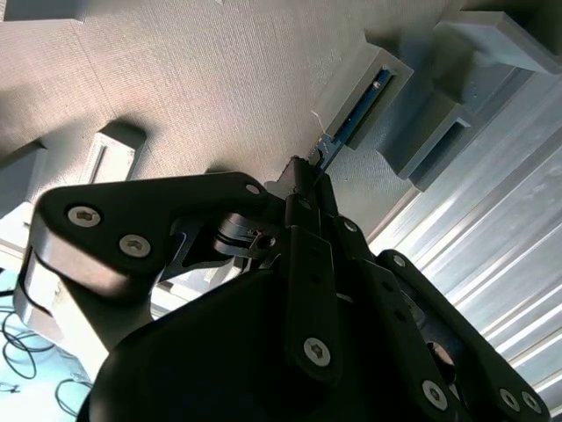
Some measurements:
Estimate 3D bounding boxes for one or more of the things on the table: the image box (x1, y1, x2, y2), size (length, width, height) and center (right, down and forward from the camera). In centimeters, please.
1. gray plastic block: [313, 34, 413, 148]; [3.5, 1.7, 2.5]; [2.9, -4.7, 13.6] cm
2. gray plastic block: [379, 91, 477, 191]; [3.4, 1.5, 2.7]; [6.1, -3.1, 14.6] cm

